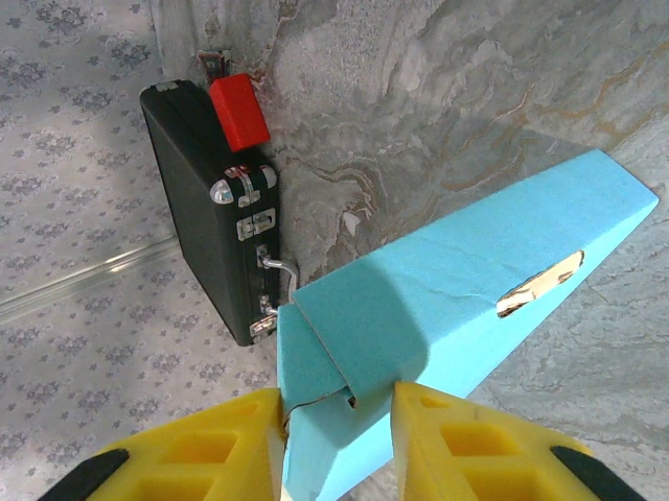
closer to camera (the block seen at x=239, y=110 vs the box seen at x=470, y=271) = box
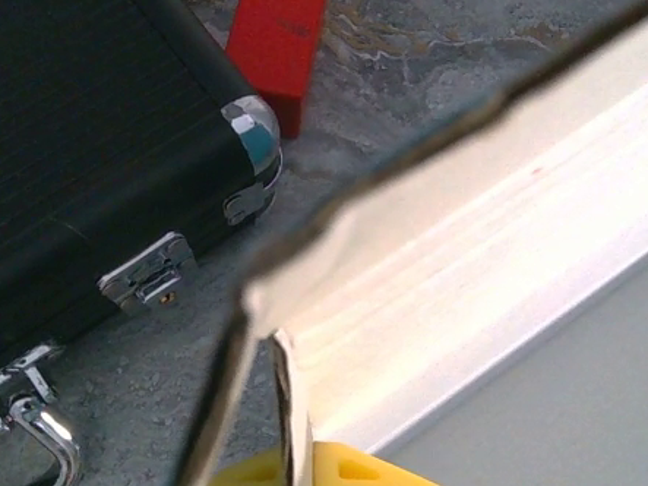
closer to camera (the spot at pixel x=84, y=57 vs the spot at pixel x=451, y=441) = spot at pixel x=84, y=57
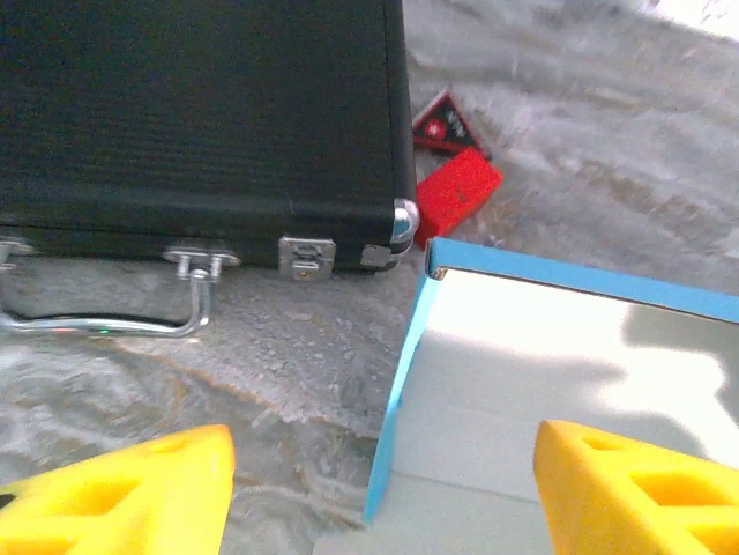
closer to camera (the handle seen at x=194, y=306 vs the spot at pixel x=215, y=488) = spot at pixel x=215, y=488
